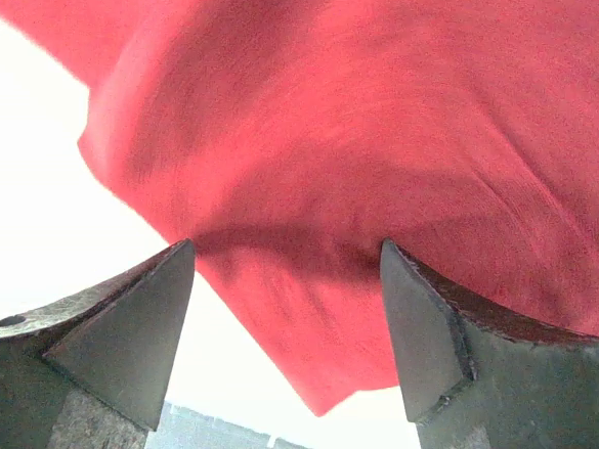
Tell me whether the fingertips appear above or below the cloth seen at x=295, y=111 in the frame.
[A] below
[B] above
[A]
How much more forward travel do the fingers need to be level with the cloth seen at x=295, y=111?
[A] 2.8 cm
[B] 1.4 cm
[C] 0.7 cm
[A]
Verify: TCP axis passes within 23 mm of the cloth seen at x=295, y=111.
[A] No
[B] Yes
[A]
